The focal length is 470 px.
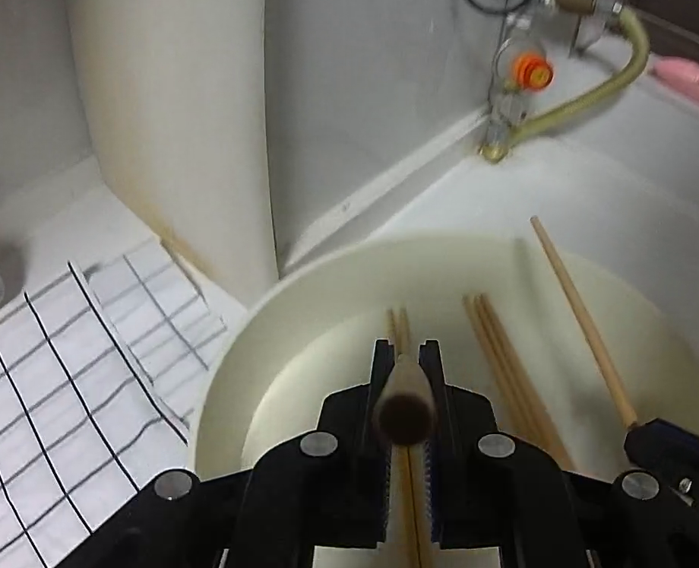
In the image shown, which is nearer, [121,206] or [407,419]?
[407,419]

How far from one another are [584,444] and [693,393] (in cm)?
7.6

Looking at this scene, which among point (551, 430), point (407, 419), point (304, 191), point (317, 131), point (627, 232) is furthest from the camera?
point (627, 232)

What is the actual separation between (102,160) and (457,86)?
0.362 m

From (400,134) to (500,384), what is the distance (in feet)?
0.737

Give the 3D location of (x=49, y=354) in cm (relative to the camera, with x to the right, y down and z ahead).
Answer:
(-23.4, 6.0, 30.5)

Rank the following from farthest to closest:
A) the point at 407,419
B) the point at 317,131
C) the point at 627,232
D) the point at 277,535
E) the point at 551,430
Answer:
the point at 627,232
the point at 317,131
the point at 551,430
the point at 407,419
the point at 277,535

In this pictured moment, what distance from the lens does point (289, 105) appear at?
0.856ft

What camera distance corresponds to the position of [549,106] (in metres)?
0.433

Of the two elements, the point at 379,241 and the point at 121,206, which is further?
the point at 121,206

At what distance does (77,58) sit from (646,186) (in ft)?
1.898

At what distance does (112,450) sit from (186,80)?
0.235 meters

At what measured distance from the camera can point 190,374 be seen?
1.022 ft

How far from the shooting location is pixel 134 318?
334 millimetres

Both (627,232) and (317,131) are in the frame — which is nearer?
(317,131)

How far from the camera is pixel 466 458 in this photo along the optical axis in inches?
3.17

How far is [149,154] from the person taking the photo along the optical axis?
1.054ft

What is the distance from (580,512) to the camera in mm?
67

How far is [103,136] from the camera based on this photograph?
377 mm

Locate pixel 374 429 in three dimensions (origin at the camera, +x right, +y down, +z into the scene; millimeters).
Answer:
(5, 29, 89)

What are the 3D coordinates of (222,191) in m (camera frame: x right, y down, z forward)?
(-0.079, -0.056, 0.277)

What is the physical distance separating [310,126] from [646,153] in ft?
1.130

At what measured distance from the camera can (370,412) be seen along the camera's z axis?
93 mm
